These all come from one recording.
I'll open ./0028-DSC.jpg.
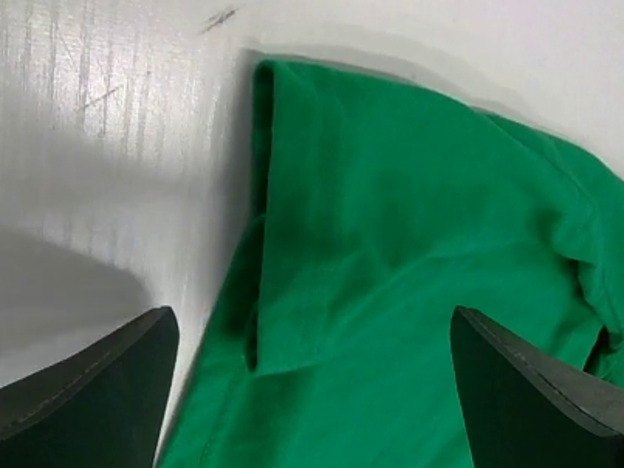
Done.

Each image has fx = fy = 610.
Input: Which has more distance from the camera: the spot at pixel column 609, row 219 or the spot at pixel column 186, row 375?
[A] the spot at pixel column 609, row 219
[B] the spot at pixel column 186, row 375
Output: [A]
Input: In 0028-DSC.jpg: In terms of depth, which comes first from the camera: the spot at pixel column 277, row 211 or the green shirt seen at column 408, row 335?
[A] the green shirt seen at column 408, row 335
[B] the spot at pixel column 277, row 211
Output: [B]
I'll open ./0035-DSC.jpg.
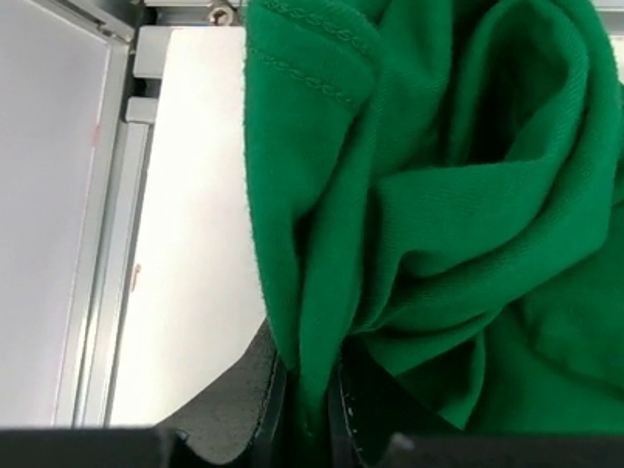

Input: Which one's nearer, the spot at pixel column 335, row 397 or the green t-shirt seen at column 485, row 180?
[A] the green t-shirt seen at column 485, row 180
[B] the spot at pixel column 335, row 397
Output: [B]
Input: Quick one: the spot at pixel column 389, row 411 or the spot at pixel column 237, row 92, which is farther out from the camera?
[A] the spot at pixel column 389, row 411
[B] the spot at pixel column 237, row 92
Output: [B]
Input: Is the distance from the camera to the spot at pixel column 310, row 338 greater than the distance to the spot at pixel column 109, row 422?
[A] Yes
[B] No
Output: [B]
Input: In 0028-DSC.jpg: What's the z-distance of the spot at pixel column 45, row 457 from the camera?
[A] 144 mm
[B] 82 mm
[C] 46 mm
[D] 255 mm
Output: [B]
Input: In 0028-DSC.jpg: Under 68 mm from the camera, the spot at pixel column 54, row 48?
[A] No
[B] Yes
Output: [A]
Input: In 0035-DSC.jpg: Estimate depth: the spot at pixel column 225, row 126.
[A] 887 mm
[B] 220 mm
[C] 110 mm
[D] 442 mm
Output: [B]
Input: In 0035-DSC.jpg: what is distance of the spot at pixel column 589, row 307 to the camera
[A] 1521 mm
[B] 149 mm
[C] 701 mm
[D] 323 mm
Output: [B]
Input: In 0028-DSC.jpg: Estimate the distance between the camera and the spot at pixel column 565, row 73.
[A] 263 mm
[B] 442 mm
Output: [A]
